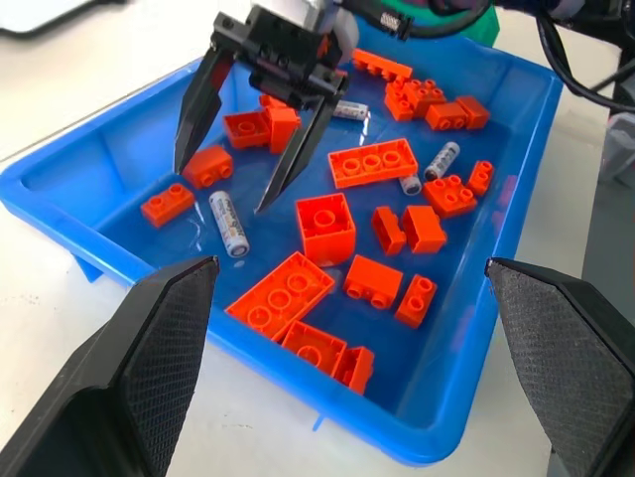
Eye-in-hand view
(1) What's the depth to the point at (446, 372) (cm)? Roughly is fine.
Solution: 16 cm
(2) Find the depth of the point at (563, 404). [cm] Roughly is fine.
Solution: 7 cm
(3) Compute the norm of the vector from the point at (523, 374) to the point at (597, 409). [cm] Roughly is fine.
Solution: 2 cm
